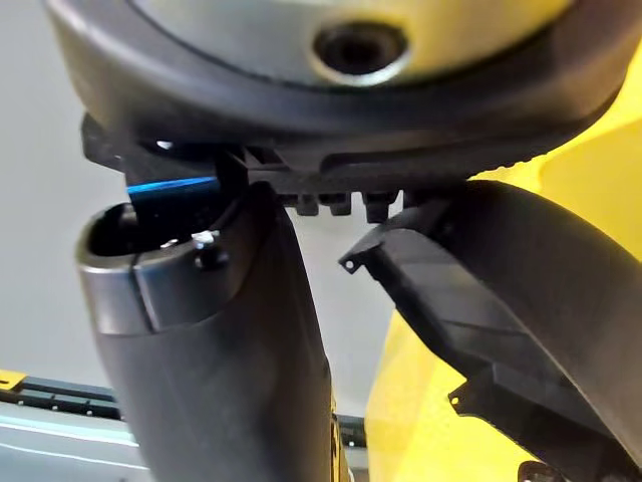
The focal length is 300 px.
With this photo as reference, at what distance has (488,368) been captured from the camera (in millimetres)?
129

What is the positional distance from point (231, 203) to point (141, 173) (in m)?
0.018

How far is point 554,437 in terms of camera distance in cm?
11.7

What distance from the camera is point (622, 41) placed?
0.043 metres

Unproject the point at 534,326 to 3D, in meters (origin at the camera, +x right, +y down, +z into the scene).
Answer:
(0.048, 0.019, 0.070)

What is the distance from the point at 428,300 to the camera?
0.121 meters

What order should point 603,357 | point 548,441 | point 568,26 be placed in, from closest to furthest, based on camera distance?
point 568,26, point 603,357, point 548,441

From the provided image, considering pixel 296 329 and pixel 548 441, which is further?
pixel 548 441

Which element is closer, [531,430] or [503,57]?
[503,57]

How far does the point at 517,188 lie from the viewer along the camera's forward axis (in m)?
0.086

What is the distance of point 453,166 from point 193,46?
0.055m

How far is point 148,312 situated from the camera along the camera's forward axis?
0.157 ft

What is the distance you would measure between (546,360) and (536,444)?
36 mm

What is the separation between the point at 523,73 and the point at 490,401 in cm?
13.4

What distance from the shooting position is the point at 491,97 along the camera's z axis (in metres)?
0.046

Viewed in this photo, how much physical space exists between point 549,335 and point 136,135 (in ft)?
0.316

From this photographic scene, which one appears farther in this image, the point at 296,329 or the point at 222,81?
the point at 296,329

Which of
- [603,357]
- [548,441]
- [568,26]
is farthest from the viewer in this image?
[548,441]

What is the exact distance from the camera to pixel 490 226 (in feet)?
0.267

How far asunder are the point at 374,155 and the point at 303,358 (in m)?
0.049

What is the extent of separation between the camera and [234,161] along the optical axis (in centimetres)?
6.7

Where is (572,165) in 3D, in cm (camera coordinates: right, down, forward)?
(14.1, -4.6, 17.4)

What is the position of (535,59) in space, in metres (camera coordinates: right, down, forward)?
(0.030, -0.027, 0.043)
